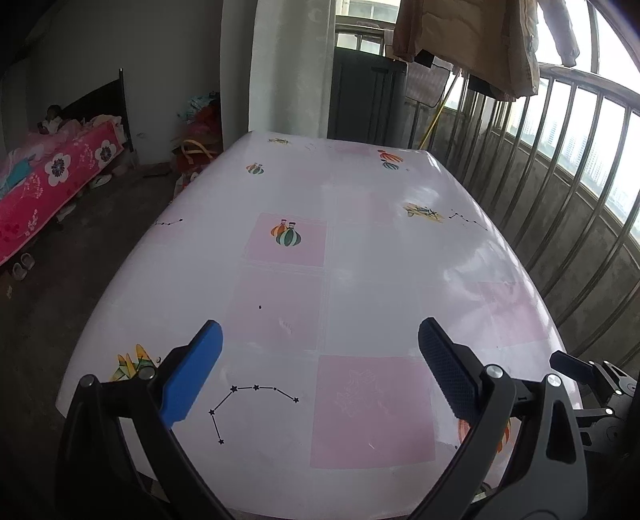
Of the two, pixel (233, 164) and pixel (426, 305), which one is farther back? Reply in plain English.
Checking pixel (233, 164) against pixel (426, 305), the farther from the camera turns out to be pixel (233, 164).

What's the depth to pixel (176, 193)? Reply in plain English.
The distance between the lens and pixel (176, 193) is 1.168 meters.

Tell which is farther away: pixel (214, 166) or pixel (139, 340). Reply in plain English.
Measured from the camera, the farther of pixel (214, 166) and pixel (139, 340) is pixel (214, 166).

